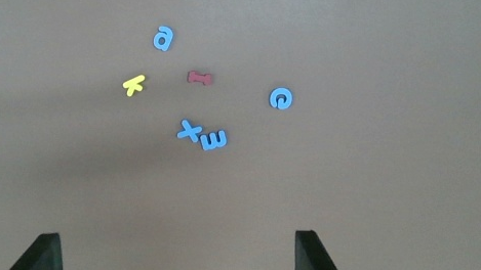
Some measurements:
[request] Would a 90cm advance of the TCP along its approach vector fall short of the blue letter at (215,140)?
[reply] no
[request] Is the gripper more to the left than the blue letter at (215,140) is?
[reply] yes
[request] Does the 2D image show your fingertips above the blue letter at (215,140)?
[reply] no
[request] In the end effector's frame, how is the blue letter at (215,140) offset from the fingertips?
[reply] 3.0cm right; 6.0cm down; 42.4cm forward
